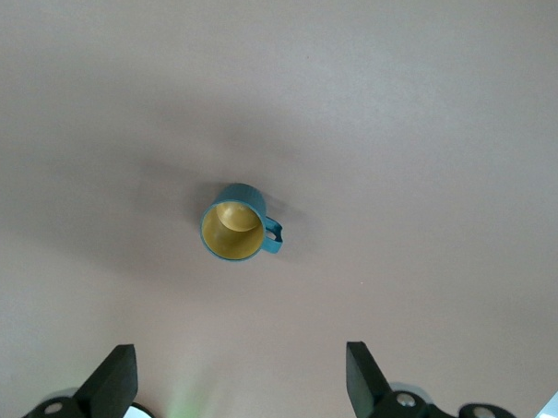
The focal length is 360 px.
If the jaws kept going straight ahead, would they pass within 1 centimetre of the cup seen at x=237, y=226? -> no
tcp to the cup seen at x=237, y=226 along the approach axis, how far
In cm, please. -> 35.9 centimetres
